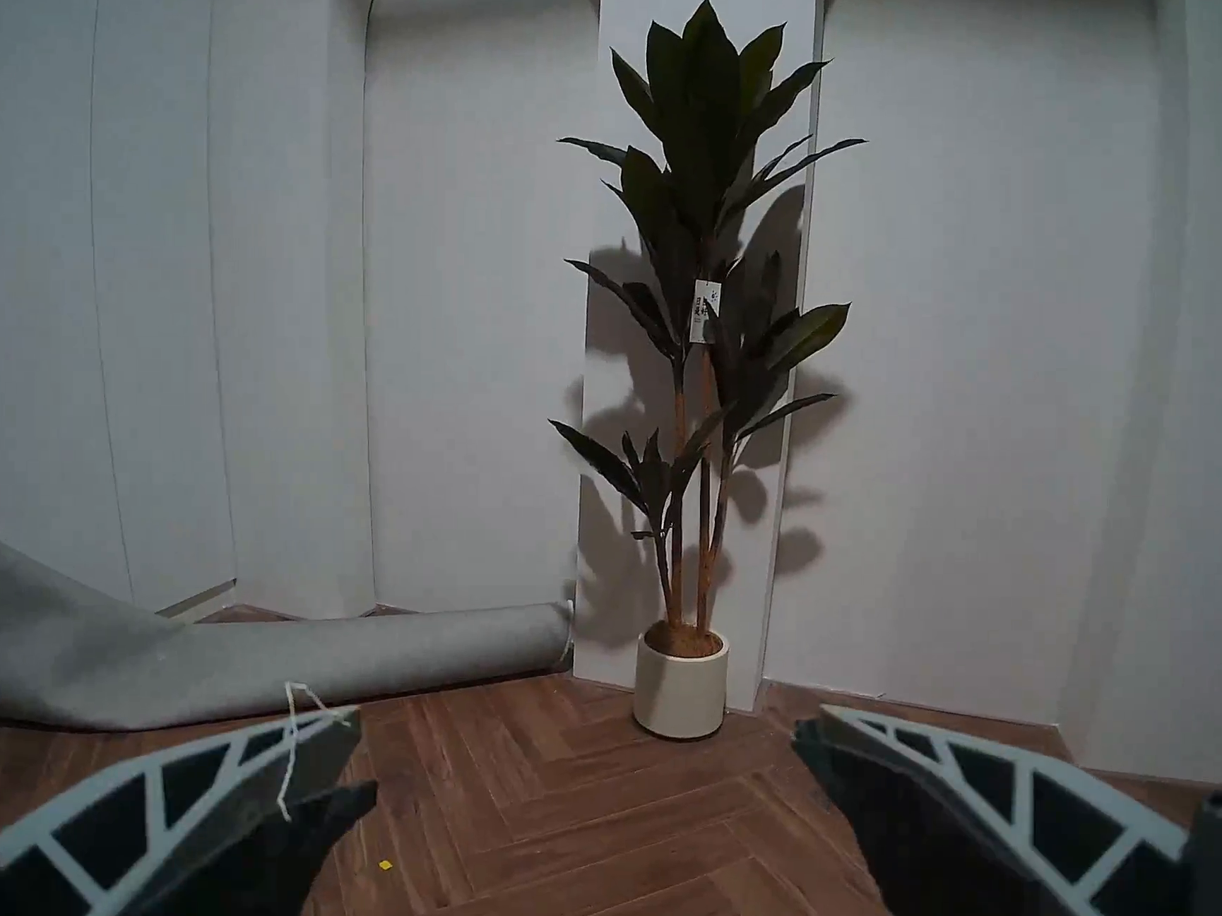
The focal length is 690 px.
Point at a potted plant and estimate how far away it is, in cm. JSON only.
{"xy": [706, 98], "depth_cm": 117.3}
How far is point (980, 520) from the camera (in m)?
1.642
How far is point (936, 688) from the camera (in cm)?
177.3
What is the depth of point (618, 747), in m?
1.564
